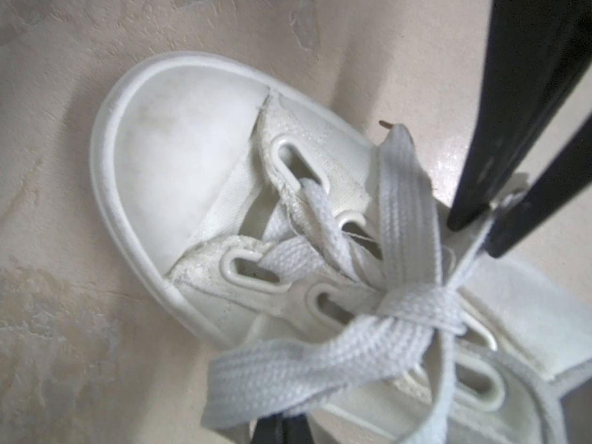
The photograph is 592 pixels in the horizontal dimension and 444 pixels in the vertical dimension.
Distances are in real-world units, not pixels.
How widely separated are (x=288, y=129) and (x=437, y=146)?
0.329 feet

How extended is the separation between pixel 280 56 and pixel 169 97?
78 millimetres

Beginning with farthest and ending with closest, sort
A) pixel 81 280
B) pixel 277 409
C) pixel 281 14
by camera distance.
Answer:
pixel 281 14
pixel 81 280
pixel 277 409

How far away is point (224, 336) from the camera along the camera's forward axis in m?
0.109

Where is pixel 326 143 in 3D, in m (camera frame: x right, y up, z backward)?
(0.010, 0.025, -0.110)

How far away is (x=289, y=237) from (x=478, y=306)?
0.196 ft

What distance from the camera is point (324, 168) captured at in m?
0.106

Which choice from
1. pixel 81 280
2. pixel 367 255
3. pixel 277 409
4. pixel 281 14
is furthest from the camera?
pixel 281 14

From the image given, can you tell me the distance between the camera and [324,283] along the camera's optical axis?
99mm

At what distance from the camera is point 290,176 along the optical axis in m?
0.103

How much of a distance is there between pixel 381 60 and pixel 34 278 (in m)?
0.190

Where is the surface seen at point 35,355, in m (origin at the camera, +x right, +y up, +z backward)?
(-0.114, -0.055, -0.134)

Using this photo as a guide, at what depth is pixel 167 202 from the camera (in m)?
0.098

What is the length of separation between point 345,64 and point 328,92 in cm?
1.6

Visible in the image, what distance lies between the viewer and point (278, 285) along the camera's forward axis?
10.4 centimetres

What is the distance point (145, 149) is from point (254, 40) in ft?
0.293

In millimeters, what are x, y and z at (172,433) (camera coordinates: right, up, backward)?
(-57, -92, -143)

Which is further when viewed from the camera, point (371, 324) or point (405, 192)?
point (405, 192)

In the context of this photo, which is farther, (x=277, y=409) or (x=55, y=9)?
(x=55, y=9)

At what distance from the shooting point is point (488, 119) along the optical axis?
0.082 m

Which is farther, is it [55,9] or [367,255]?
[55,9]

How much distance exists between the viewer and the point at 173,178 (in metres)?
0.097

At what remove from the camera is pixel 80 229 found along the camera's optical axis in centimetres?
13.9
